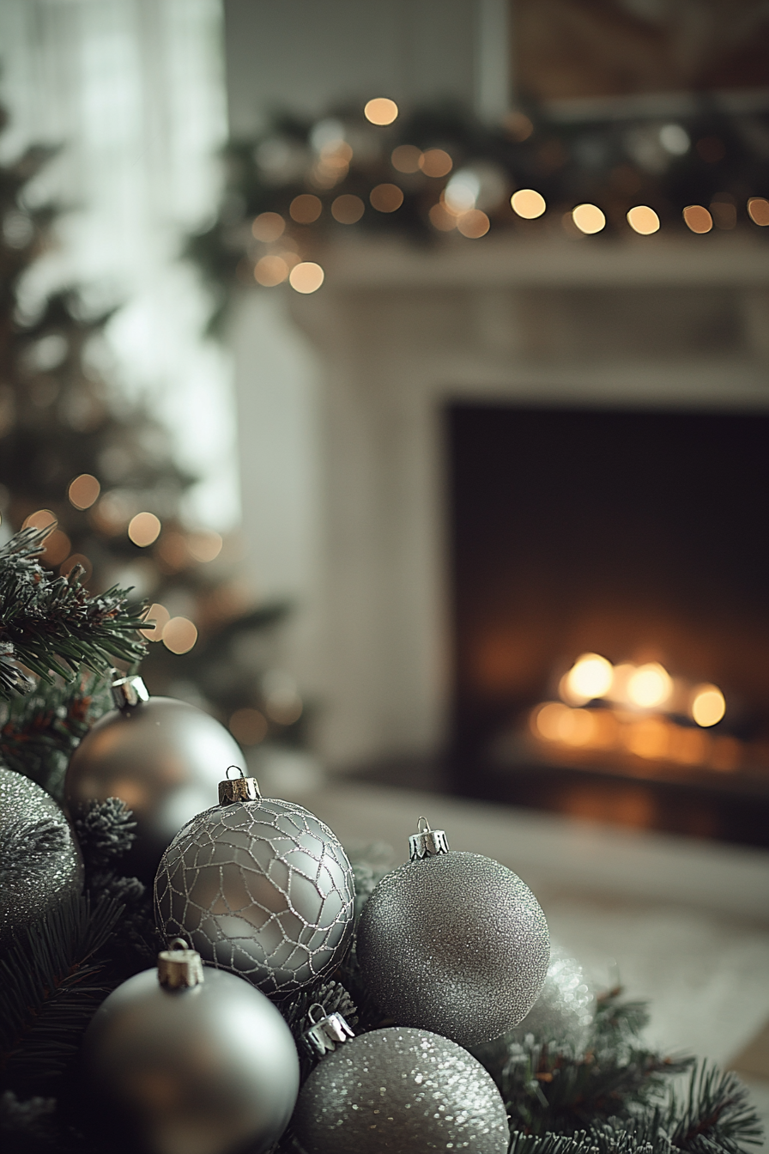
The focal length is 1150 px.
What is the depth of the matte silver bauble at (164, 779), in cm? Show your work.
Edges: (233, 738), (122, 871)
True size ≈ 10.4 cm
Size in pixels = √((233 - 122)² + (871 - 738)²) = 173 px
Distance = focal length × true size / size in pixels = 1150 × 10.4 / 173 = 69.1 cm
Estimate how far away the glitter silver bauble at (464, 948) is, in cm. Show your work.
Edges: (457, 851), (458, 1044)
True size ≈ 10.4 cm
Size in pixels = √((458 - 457)² + (1044 - 851)²) = 193 px
Distance = focal length × true size / size in pixels = 1150 × 10.4 / 193 = 62.0 cm
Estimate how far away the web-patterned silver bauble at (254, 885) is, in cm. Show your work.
Edges: (154, 898), (355, 898)
True size ≈ 10.4 cm
Size in pixels = 355 - 154 = 201 px
Distance = focal length × true size / size in pixels = 1150 × 10.4 / 201 = 59.5 cm
